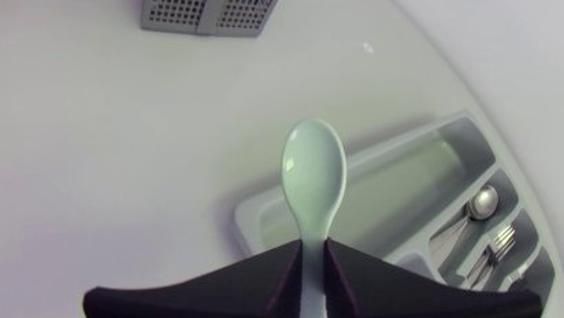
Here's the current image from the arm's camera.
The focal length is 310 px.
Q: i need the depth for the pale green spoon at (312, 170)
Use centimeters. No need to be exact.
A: 11
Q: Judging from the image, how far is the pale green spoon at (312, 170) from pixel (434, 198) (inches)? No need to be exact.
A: 11
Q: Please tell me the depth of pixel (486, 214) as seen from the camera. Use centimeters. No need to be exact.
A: 34
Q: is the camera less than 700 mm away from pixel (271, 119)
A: yes
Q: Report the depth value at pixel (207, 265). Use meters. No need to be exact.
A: 0.20
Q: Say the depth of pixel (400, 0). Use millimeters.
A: 650
